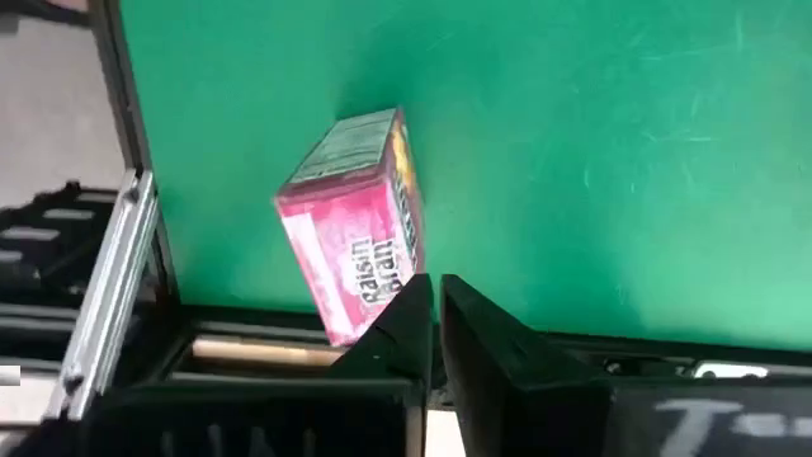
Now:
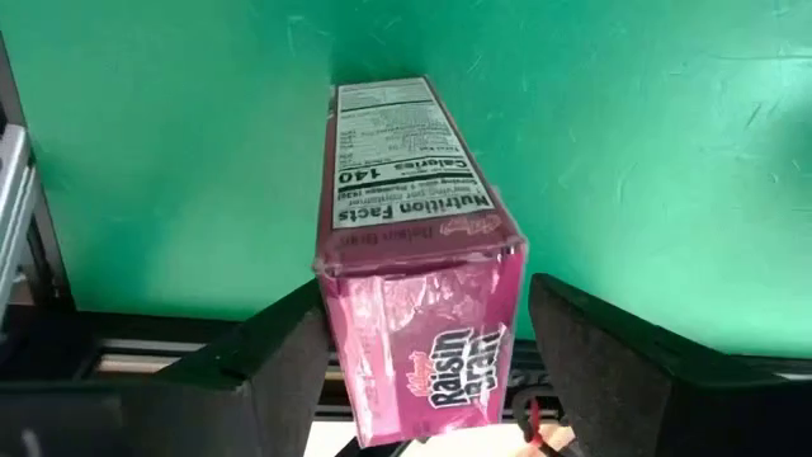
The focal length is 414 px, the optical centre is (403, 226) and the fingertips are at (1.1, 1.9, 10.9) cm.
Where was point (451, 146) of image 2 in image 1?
[376, 140]
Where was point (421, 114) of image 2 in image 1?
[372, 128]
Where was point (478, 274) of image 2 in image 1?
[363, 198]
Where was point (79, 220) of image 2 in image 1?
[187, 238]
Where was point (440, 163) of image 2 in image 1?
[363, 148]
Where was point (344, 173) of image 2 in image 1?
[311, 160]
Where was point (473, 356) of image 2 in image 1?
[377, 259]
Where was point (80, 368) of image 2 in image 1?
[176, 343]
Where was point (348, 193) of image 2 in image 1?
[306, 168]
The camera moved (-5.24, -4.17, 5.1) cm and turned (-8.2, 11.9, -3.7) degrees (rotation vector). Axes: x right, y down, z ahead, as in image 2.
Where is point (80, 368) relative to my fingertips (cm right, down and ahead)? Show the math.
Match in image 1: (176, 343)
Lens distortion: small
Corrected for the turn = (176, 343) rotated by (8.2, -11.9, 3.7) degrees = (51, 274)
Disparity in y = 274 − 368 = -94 px
Pixels from centre = 274 − 226 = 48 px
Depth = (focal length × move down − pixels from centre × move ahead) / disparity = (414 × (-4.17) − 48 × 5.1) / (-94) = (-1726.38 − 244.8) / (-94) = -1971.18 / (-94) = 21.0 cm
Right of the camera ≈ -16.6 cm
Down from the camera ≈ 7.4 cm
Offset = (right, down, depth) − fingertips = (-16.6, 7.4, 21.0) − (1.1, 1.9, 10.9) = (-17.7, 5.5, 10.1) cm
Between the fingers? no
